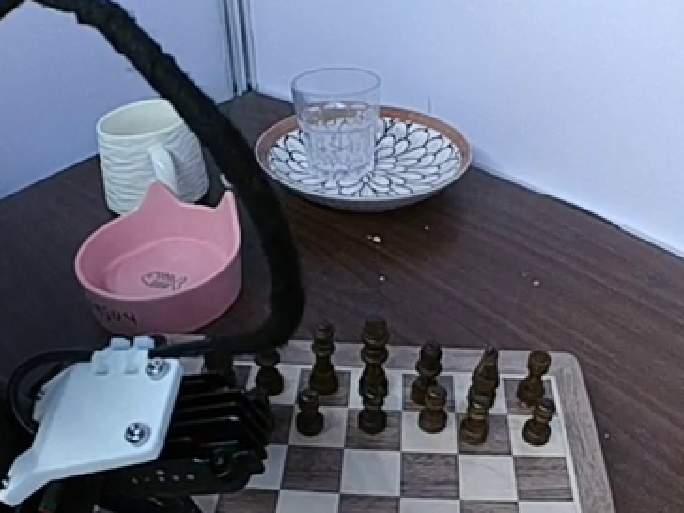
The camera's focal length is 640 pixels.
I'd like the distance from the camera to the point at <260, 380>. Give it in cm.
36.0 cm
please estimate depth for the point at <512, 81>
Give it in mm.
611 mm
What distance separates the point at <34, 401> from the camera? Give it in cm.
21.6 cm
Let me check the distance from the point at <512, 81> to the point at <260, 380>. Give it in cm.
41.4 cm
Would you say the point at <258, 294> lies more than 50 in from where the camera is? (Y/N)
N
